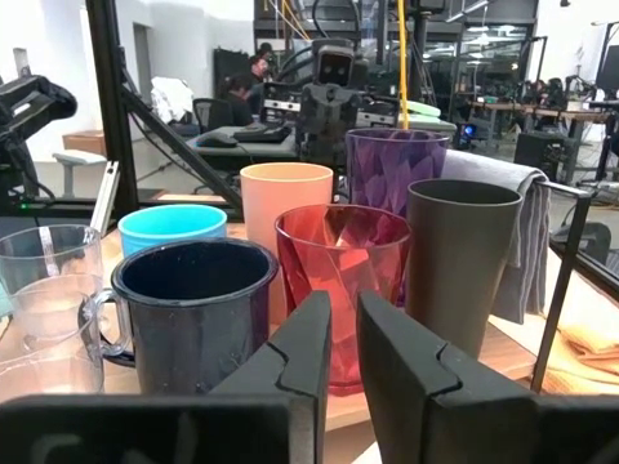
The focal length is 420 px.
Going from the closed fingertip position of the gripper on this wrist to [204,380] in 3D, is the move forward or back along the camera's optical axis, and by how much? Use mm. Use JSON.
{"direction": "forward", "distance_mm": 139}

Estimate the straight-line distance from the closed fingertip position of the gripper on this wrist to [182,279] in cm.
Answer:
20.9

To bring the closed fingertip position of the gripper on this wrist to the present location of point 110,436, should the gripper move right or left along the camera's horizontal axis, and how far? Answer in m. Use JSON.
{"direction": "left", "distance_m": 0.027}

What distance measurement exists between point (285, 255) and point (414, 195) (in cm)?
10.4

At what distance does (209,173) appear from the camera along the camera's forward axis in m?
0.741

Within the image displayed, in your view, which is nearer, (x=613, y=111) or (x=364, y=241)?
(x=364, y=241)

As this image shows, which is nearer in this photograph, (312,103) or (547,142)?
(312,103)

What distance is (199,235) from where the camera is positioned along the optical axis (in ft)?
1.031

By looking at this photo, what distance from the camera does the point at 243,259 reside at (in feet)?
1.000

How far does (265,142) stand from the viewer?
131.8cm

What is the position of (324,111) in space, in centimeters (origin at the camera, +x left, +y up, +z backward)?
(-1.8, 14.7, -51.2)

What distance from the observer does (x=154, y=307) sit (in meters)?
0.225

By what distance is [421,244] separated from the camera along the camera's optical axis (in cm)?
30.6

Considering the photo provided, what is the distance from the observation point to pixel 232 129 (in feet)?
4.726

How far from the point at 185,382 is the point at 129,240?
0.408 feet

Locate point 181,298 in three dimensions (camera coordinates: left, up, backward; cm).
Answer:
(9.1, -4.7, -29.7)

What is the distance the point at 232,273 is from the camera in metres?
0.308

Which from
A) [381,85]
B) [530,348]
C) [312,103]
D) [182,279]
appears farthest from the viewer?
[381,85]

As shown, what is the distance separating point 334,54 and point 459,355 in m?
0.549

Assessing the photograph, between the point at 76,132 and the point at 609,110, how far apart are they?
5599mm

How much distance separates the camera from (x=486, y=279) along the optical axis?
0.303 meters

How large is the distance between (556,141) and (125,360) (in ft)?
13.967

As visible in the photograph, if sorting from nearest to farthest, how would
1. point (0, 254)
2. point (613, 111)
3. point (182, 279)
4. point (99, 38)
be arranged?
point (182, 279)
point (0, 254)
point (99, 38)
point (613, 111)

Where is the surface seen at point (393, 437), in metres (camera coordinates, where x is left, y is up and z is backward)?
(-0.016, -0.038, -0.077)

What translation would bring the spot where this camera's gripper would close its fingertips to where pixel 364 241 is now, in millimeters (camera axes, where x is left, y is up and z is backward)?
(-32, 12, -217)

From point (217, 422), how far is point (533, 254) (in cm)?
37.1

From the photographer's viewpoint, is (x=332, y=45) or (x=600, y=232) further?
(x=600, y=232)
